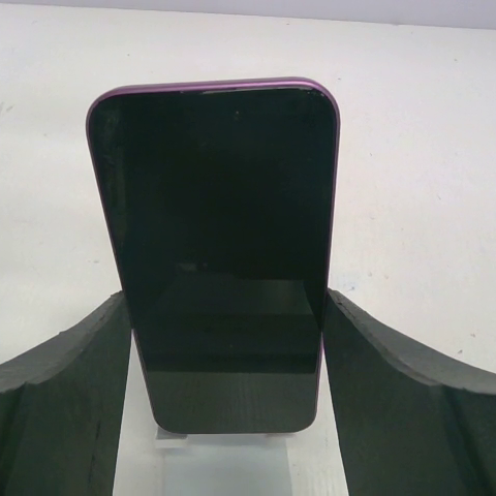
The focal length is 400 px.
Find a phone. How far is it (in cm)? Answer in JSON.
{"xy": [215, 173], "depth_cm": 11.9}
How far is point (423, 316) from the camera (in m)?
0.271
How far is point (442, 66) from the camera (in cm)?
45.2
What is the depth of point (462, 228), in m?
0.315
